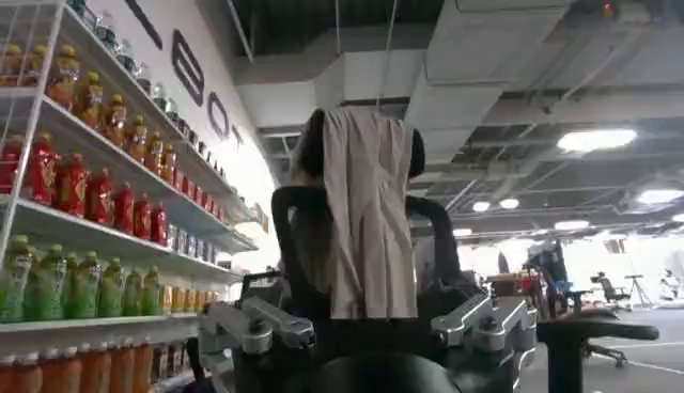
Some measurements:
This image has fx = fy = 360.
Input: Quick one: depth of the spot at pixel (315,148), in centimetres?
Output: 49.8
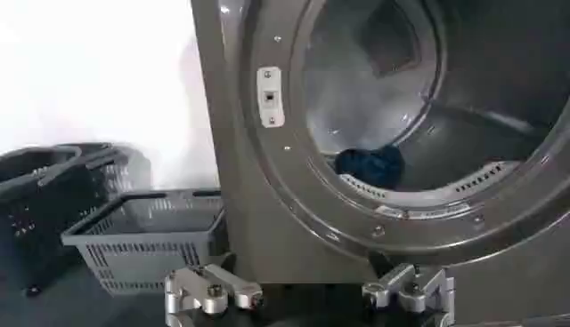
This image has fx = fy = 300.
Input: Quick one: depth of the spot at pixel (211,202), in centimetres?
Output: 57.1
